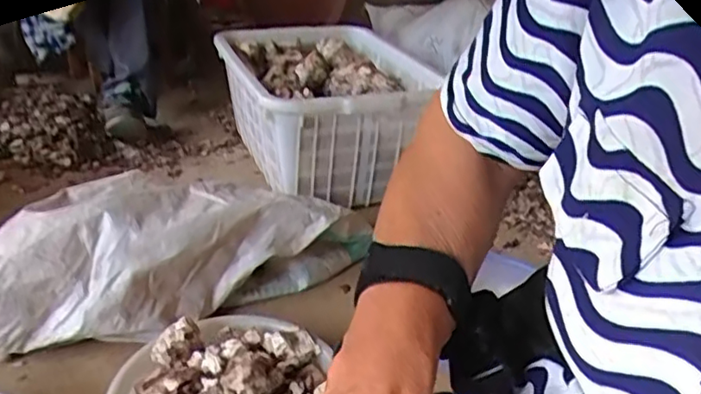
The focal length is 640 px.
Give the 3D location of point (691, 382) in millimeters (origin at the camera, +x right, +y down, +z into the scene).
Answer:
(109, 59, 204)

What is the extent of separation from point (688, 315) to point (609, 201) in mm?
47

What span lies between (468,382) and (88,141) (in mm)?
1434

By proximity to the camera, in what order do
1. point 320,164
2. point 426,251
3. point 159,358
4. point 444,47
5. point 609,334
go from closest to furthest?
point 609,334, point 426,251, point 159,358, point 320,164, point 444,47

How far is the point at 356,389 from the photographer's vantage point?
298 millimetres

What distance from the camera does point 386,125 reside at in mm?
1347

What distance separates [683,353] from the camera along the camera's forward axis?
0.675 feet

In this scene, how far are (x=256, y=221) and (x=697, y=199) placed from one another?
34.64 inches

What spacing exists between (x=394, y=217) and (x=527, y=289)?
130 millimetres

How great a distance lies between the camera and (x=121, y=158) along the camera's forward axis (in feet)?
5.197

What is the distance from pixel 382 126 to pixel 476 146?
0.977 m

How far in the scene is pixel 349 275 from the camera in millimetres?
1189

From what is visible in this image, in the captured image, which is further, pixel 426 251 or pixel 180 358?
pixel 180 358

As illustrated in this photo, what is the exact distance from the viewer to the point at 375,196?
1.413 meters

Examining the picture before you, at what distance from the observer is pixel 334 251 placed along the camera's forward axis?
3.848ft

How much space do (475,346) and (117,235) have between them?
0.713 m

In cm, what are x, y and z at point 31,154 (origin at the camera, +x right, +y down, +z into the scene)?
(-76.8, -10.3, 153.0)

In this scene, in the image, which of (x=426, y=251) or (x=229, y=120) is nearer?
(x=426, y=251)

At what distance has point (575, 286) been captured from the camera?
0.805ft

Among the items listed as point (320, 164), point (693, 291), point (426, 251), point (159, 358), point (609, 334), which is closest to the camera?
point (693, 291)

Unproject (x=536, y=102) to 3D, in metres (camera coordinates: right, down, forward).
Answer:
(0.094, -0.048, 0.321)

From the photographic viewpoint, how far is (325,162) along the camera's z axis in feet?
4.331

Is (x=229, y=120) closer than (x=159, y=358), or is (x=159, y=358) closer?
(x=159, y=358)
